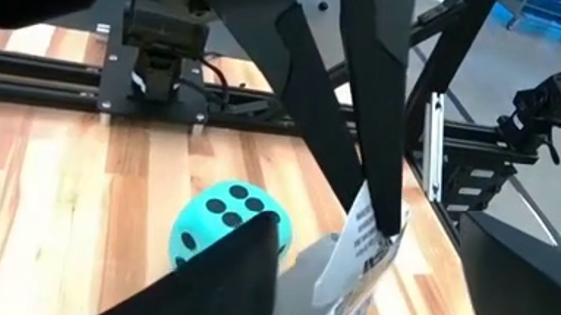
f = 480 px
> What's the range from the camera to the white picture card at pixel (353, 268)? I need it in cm. Round it. Digits only.
10
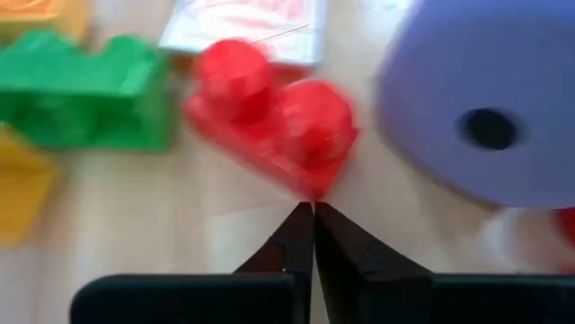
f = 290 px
> What's the range from the camera to the small red brick at pixel (275, 126)? I need it in cm. Round it. Digits only.
10
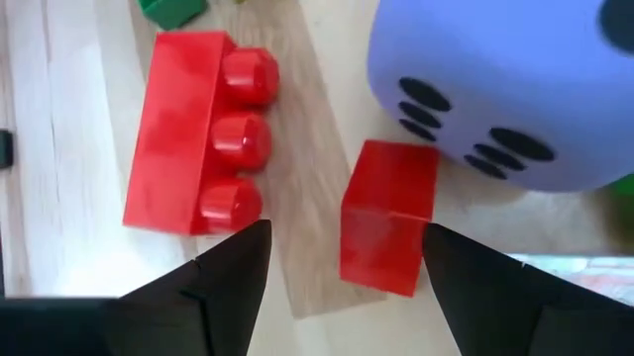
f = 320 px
> What's the range from the camera to the purple dice at pixel (505, 89)? I need it in cm. Round it. Digits only.
7
